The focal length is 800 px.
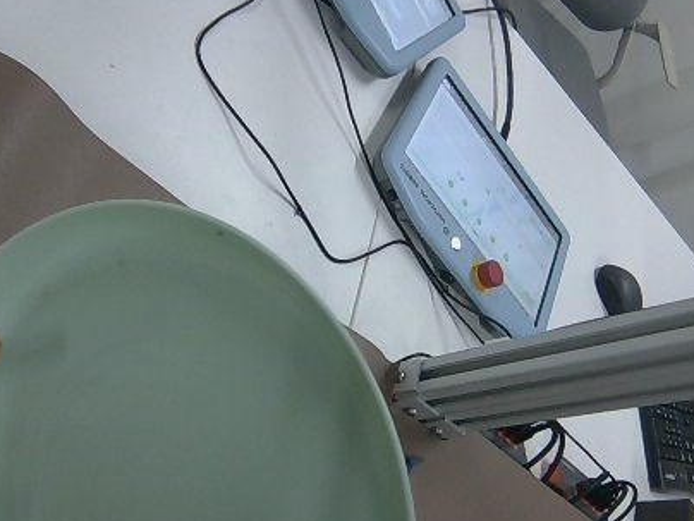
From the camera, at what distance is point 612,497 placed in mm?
882

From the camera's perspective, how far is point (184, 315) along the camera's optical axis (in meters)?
0.243

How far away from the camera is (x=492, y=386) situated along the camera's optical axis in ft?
1.735

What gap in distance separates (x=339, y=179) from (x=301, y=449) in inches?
22.22

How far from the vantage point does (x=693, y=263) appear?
1445 millimetres

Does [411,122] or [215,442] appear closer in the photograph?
[215,442]

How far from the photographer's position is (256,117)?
0.714m

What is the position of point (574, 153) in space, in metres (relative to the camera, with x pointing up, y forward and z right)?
(0.159, 1.200, 0.338)

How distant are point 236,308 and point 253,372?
19 millimetres

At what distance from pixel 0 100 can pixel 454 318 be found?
0.552 m

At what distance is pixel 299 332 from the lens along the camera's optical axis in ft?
0.743

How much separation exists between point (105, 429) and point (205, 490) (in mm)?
41

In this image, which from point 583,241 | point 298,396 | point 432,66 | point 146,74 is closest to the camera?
point 298,396

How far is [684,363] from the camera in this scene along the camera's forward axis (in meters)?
0.462

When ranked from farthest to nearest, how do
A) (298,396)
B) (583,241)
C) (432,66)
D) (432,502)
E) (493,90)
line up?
(583,241) → (493,90) → (432,66) → (432,502) → (298,396)

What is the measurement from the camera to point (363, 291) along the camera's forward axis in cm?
75.9

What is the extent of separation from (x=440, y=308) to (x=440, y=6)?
36.9cm

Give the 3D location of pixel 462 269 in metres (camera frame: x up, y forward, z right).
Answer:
(-0.009, 0.836, 0.121)

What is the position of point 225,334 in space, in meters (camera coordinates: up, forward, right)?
(-0.022, 0.238, -0.036)

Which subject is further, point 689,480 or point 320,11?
point 689,480

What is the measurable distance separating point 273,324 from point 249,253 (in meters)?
0.022

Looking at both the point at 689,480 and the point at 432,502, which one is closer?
the point at 432,502

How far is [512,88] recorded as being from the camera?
1.081 meters
